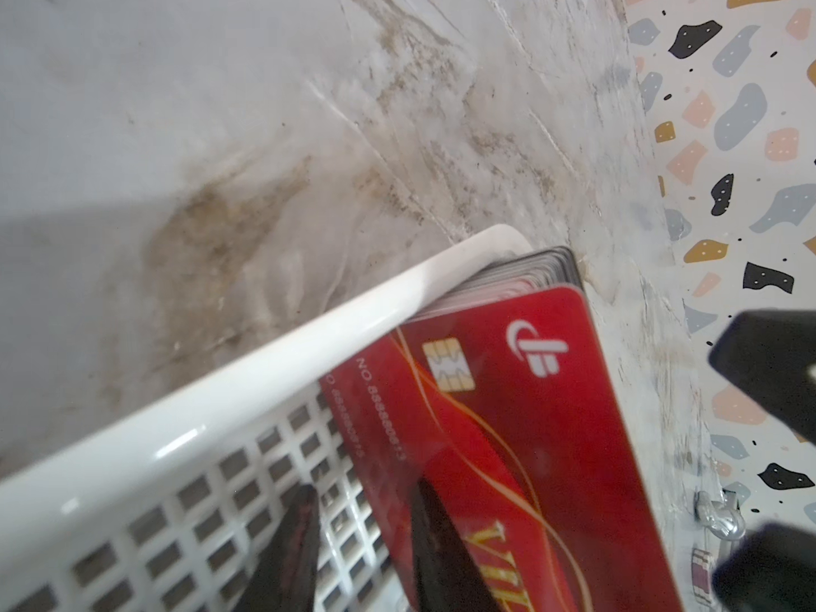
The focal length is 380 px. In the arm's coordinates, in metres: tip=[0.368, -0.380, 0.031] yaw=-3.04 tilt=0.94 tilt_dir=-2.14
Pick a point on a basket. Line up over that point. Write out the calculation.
Basket: pixel (241, 369)
Where the gripper would land: (340, 493)
Error right in the image: about -0.046 m
Error up in the image: about 0.029 m
Image right, in the arm's axes = (cos(yaw), sin(yaw)) = (cos(-3.04), sin(-3.04)) = (-0.995, -0.101)
Image up, in the arm's axes = (-sin(yaw), cos(yaw)) = (0.101, -0.995)
Move = error right * image right + error up * image up = -0.046 * (-0.995, -0.101) + 0.029 * (0.101, -0.995) = (0.049, -0.024) m
Target = tip + move = (0.368, -0.380) + (0.049, -0.024) = (0.417, -0.404) m
Length of the move = sqrt(0.049^2 + (-0.024)^2) = 0.055 m
Lined up already (within 0.02 m)? 0.055 >= 0.02, so no
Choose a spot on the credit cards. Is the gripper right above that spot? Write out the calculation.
Credit cards: pixel (504, 406)
Where the gripper would land: (340, 493)
Error right in the image: about 0.002 m
Error up in the image: about 0.023 m
Image right, in the arm's axes = (cos(yaw), sin(yaw)) = (cos(-3.04), sin(-3.04)) = (-0.995, -0.101)
Image up, in the arm's axes = (-sin(yaw), cos(yaw)) = (0.101, -0.995)
Move = error right * image right + error up * image up = 0.002 * (-0.995, -0.101) + 0.023 * (0.101, -0.995) = (0.000, -0.023) m
Target = tip + move = (0.368, -0.380) + (0.000, -0.023) = (0.368, -0.403) m
Length of the move = sqrt(0.000^2 + (-0.023)^2) = 0.023 m
Lined up (within 0.02 m)? 0.023 >= 0.02, so no
